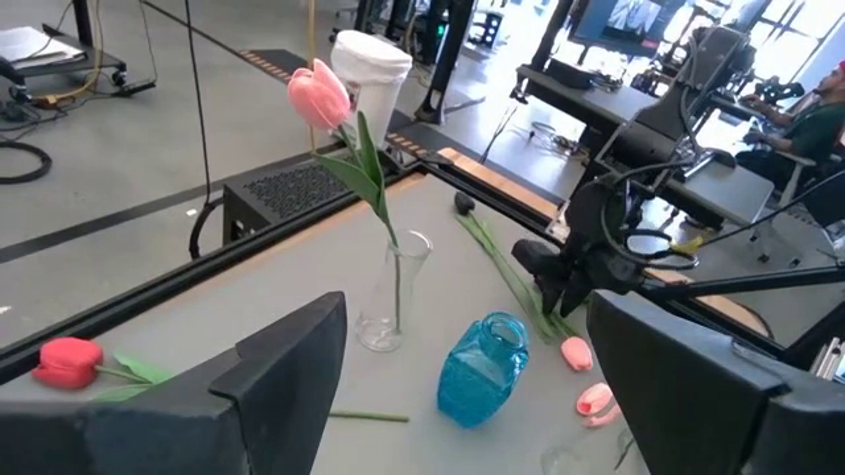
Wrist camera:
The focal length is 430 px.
If paint floods the photo upward from the bottom, does the green leaf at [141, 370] stay clear of it longer than the pink tulip at [318, 94]? no
Does the right side of the frame lie nearer to the green leaf than the left side does? no
Seen from the camera, is the motion left or right when the hand shifts sideways from where the blue vase is to where the pink tulip at [318, 94] is? left
If the green leaf drifted to the left in the image, would it gain clearance from the pink tulip at [318, 94]? yes
Would someone who claims the red tulip at [71, 355] lies right of the image centre be mistaken? yes
Which has fewer pixel columns between it and the image's left edge: the red tulip at [71, 355] or the blue vase? the red tulip
